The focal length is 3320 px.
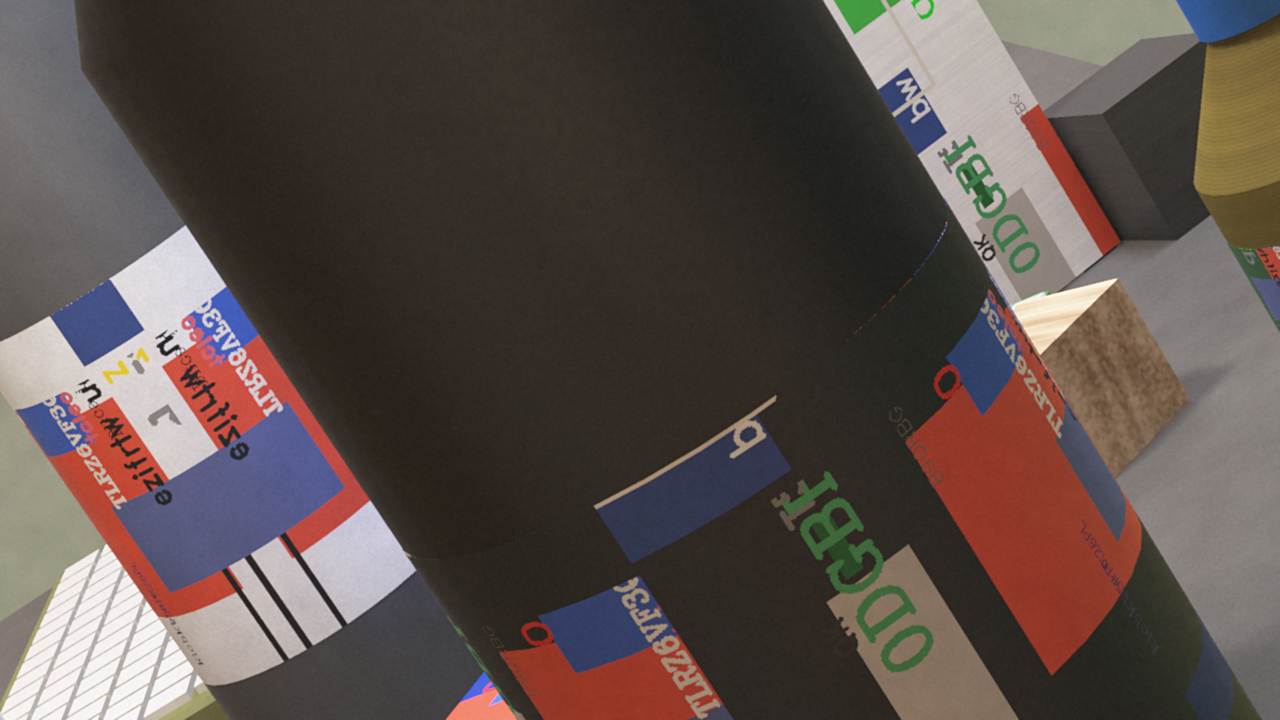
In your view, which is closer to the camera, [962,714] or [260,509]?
[962,714]

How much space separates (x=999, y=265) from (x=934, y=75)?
2.26 inches

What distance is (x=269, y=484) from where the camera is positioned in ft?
2.96

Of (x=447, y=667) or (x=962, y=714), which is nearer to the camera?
(x=962, y=714)

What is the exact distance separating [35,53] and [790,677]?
0.51 meters

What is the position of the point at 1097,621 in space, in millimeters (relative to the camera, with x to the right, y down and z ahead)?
(60, 34, 435)

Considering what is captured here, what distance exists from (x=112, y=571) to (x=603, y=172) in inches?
35.32

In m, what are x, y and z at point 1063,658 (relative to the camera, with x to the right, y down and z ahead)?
(0.055, 0.039, 0.430)

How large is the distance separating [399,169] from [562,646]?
2.66 inches

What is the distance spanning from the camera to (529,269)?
0.41 m

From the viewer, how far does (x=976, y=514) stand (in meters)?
0.42

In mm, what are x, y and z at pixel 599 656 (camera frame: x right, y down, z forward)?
(-5, 38, 426)

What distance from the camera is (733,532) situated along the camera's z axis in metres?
0.41

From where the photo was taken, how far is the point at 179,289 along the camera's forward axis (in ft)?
2.93

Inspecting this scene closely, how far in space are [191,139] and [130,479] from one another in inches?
19.64

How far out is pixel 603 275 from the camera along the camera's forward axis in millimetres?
407

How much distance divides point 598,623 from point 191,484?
0.49 metres

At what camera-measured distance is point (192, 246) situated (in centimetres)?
89.6

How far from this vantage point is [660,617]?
1.379 feet

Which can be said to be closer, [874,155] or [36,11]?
[874,155]

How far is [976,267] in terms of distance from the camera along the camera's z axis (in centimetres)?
44.4
